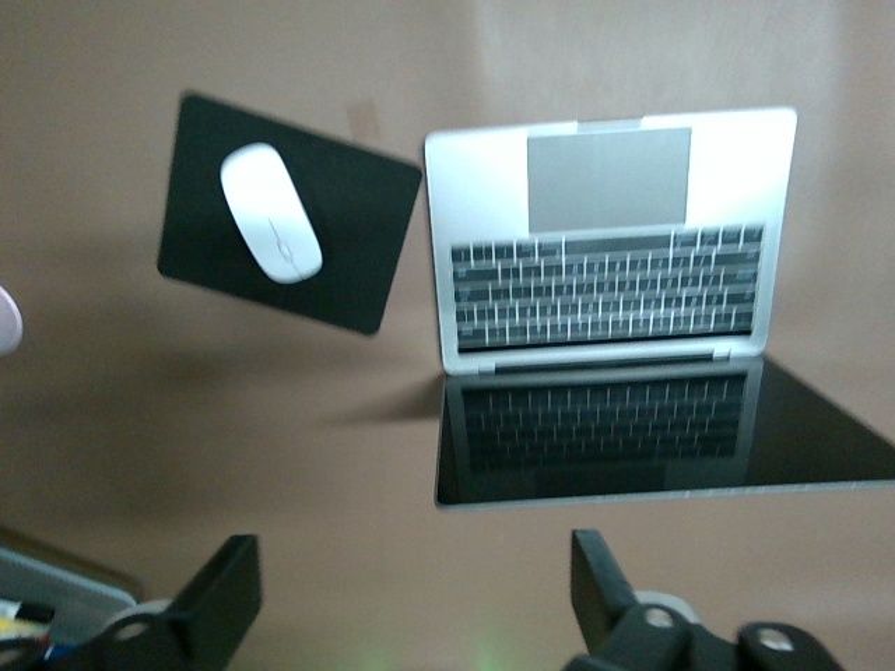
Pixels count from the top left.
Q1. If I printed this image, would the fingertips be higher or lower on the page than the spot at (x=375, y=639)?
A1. higher

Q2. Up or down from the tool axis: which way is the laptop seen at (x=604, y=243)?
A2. up

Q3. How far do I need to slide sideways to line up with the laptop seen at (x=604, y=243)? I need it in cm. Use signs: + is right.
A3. 14.2

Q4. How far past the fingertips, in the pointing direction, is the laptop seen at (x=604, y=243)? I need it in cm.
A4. 31.7

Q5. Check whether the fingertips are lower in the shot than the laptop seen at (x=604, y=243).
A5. yes

